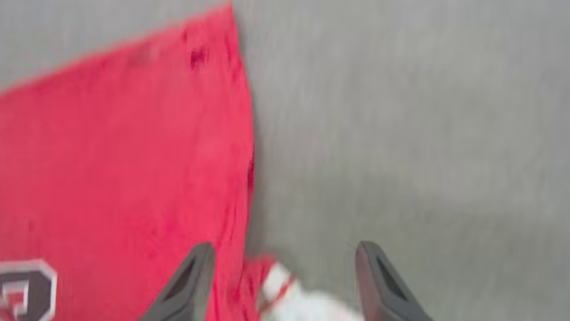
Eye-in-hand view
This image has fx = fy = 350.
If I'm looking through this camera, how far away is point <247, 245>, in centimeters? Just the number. 21.6
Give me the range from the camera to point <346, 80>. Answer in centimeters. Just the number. 24.7
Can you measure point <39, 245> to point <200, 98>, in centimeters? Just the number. 14.7
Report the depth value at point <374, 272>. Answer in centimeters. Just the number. 9.0
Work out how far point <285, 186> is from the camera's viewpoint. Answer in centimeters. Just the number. 22.5
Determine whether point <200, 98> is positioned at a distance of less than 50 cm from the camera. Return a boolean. true
